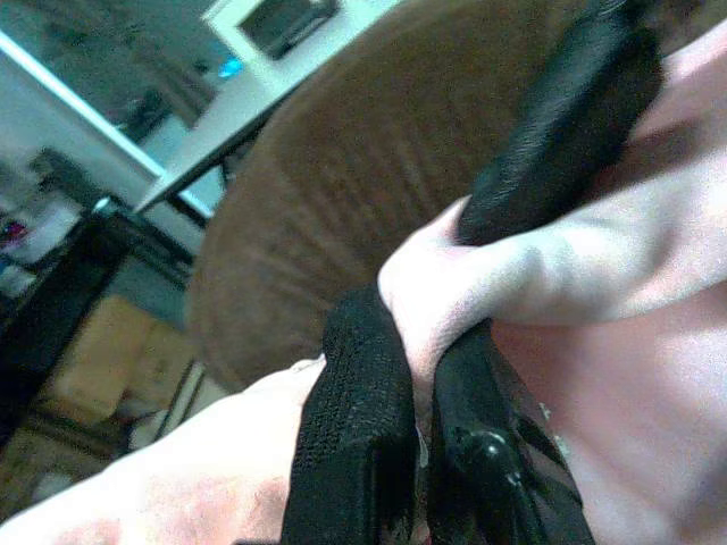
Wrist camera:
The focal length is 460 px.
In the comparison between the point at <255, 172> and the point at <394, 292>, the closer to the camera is the point at <394, 292>.
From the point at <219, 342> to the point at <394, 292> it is 678 millimetres.
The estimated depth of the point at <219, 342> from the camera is 709 millimetres.
